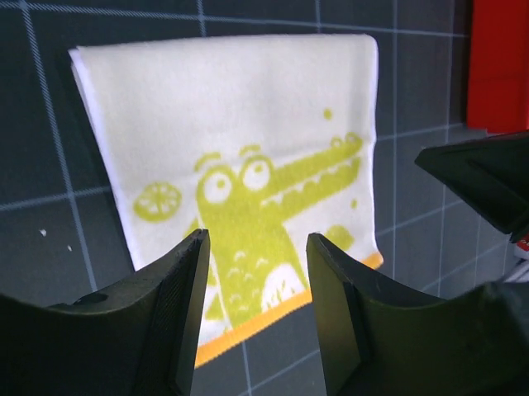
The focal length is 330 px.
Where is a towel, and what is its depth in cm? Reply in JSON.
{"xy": [240, 138], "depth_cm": 25.7}
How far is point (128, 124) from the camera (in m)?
0.213
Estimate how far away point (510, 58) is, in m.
0.368
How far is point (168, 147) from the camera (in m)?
0.229
